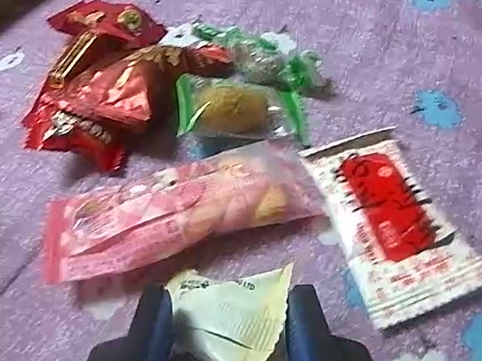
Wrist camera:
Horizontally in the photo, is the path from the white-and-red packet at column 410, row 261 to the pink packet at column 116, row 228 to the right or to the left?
left
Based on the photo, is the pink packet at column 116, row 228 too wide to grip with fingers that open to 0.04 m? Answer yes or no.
No
